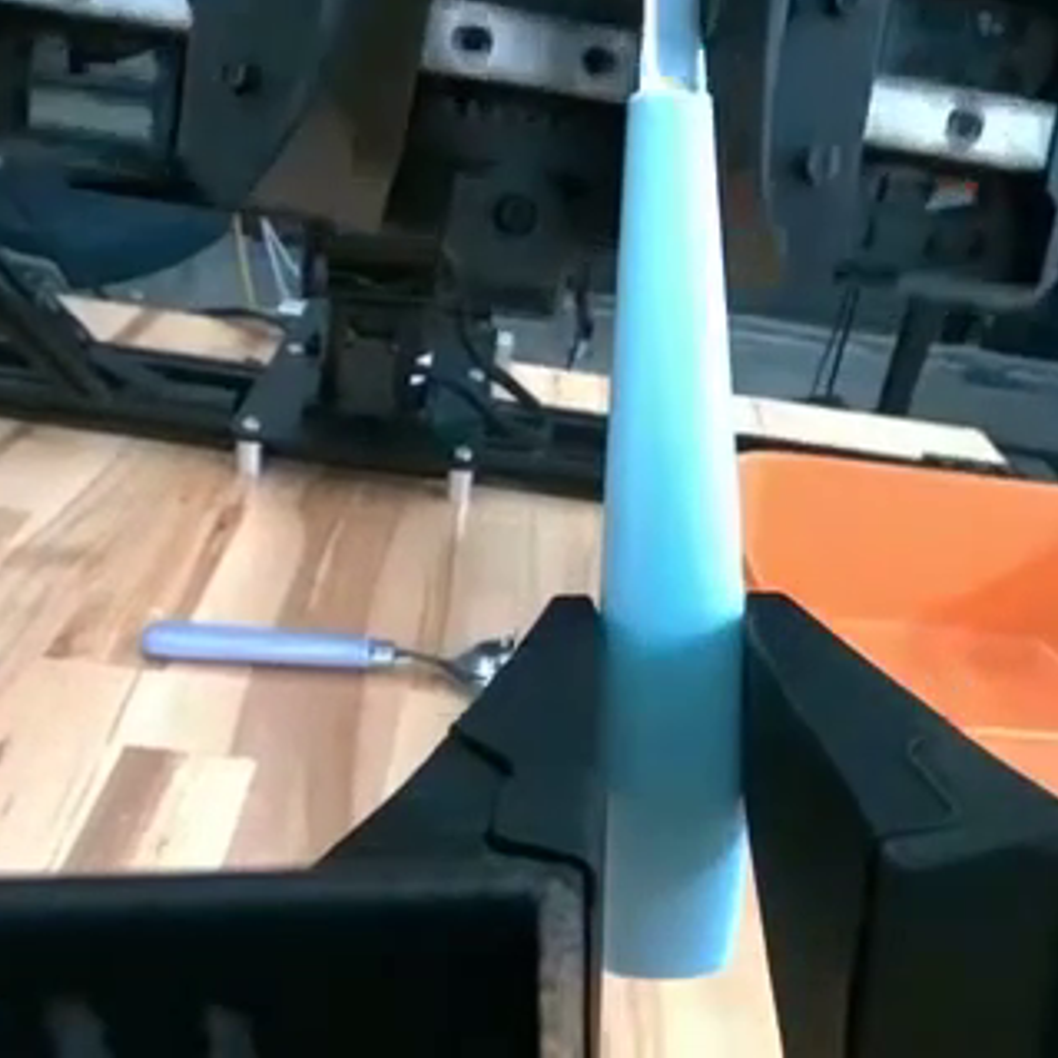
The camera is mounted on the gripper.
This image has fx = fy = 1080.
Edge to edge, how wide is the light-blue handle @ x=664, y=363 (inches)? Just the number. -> 0.5
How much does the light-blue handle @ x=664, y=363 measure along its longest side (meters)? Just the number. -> 0.085
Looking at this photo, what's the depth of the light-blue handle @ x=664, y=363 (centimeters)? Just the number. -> 10.1
